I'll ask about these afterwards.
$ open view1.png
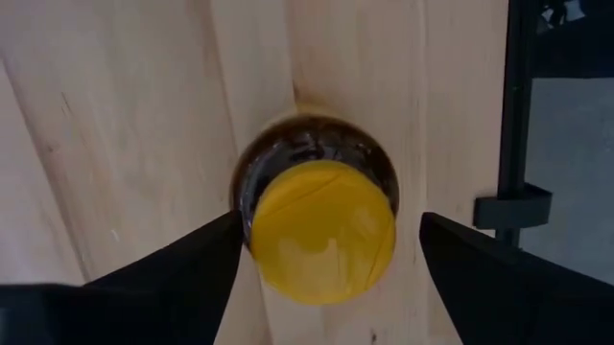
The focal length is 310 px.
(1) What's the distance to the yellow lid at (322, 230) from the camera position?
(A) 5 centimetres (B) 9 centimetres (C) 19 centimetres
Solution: B
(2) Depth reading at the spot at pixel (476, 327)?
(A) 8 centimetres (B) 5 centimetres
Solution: A
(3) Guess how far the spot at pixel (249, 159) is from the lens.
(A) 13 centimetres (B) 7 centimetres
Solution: A
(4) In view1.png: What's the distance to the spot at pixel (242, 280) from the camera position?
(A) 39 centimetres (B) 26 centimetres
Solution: B
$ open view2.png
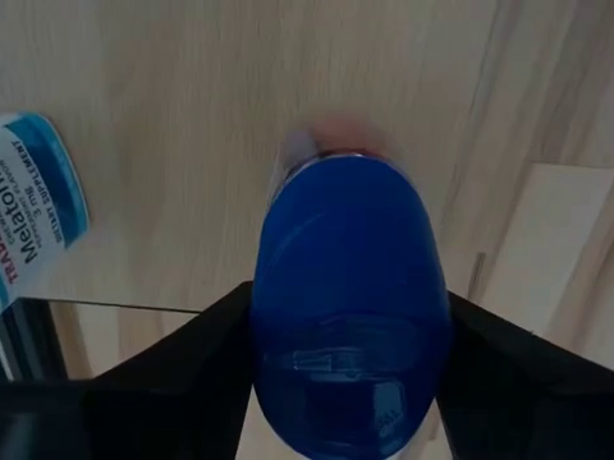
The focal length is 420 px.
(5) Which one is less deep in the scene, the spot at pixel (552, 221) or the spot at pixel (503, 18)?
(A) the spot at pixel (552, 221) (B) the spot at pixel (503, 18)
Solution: B
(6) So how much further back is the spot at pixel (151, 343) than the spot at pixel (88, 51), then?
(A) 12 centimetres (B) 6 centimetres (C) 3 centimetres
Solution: A
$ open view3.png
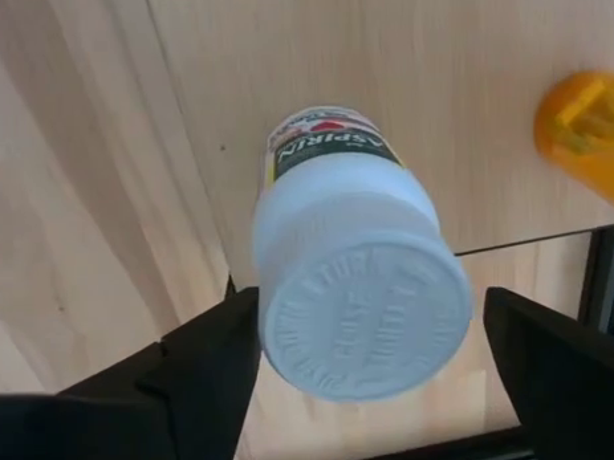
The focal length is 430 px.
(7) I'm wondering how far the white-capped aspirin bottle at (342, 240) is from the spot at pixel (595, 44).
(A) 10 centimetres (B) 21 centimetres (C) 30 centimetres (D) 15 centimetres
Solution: D
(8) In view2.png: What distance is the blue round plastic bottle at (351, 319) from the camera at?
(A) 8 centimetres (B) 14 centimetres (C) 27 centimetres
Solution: A
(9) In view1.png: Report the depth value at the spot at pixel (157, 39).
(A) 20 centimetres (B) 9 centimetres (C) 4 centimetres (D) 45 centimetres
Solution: A
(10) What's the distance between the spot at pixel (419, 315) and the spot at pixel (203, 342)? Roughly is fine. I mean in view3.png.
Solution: 4 centimetres.
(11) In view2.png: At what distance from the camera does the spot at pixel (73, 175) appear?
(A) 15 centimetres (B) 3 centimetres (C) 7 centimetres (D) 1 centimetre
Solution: A
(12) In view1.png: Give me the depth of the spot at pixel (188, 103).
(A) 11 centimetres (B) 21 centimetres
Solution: B
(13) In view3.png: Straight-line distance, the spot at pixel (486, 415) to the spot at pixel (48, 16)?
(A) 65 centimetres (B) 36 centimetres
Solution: B
